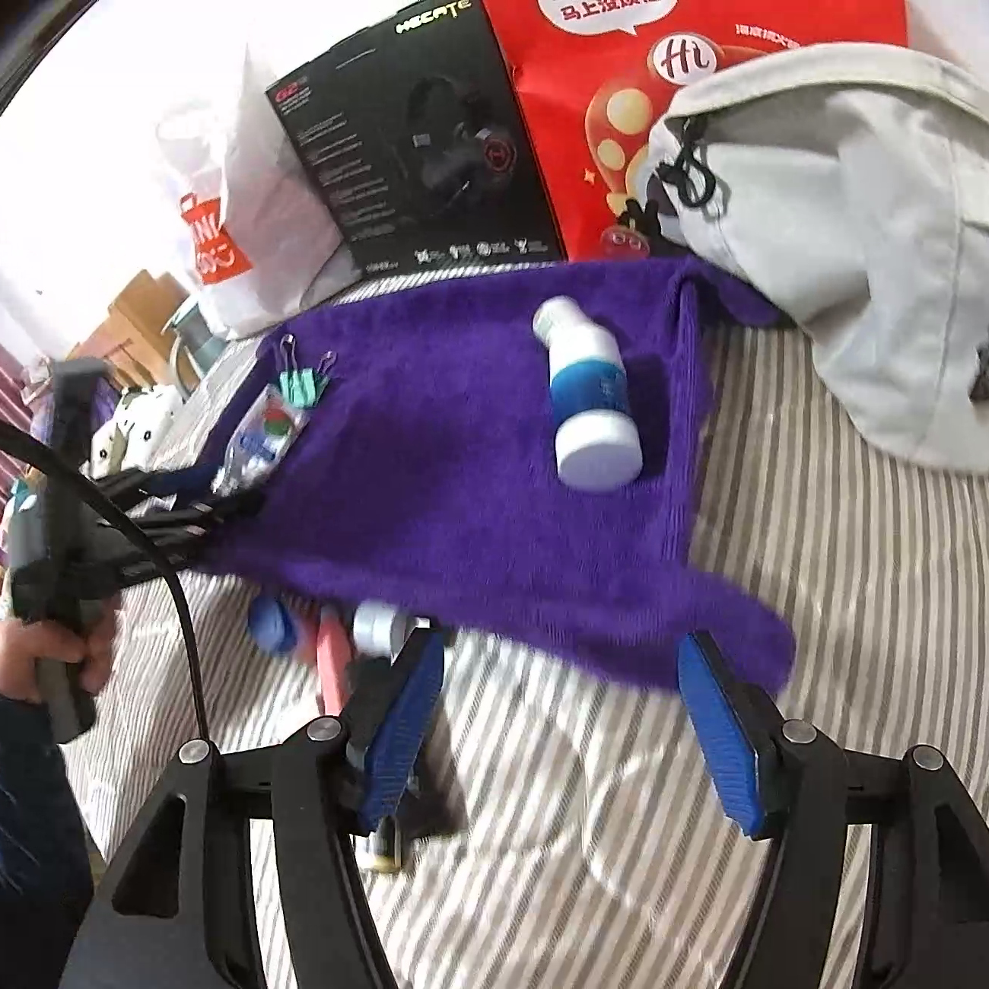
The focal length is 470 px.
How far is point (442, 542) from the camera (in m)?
0.215
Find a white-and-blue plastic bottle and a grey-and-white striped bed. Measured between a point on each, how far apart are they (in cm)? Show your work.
White-and-blue plastic bottle: at (591, 396), depth ~ 19.2 cm
Grey-and-white striped bed: at (895, 647), depth ~ 14.6 cm
Difference in the image plane ~ 15.7 cm
Depth difference = 19.2 - 14.6 = 4.6 cm
Straight-line distance = sqrt(difference in the image plane**2 + depth difference**2) = sqrt(15.7**2 + 4.6**2) = 16.4 cm
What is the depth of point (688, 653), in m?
0.110
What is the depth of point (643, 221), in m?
0.247
